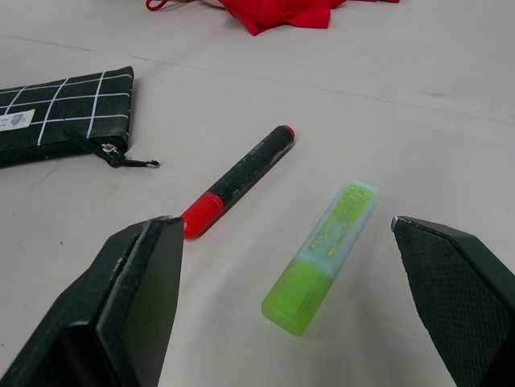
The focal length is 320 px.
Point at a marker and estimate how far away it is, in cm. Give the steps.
Pixel: (238, 182)
Edge pixels: (227, 172), (246, 192)
Apparent size = sqrt((246 - 227)^2 + (192 - 172)^2) = 28 px
Real size: about 1.9 cm
Depth = focal length * real size / apparent size = 320 * 1.9 / 28 = 21.7 cm
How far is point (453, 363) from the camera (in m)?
0.071
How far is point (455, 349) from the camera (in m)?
0.070
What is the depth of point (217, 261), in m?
0.183
